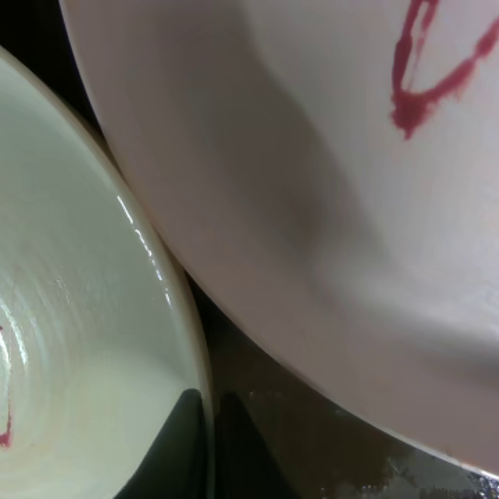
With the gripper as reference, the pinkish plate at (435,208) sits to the right.
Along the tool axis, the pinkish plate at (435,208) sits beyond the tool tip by 1.2 cm.
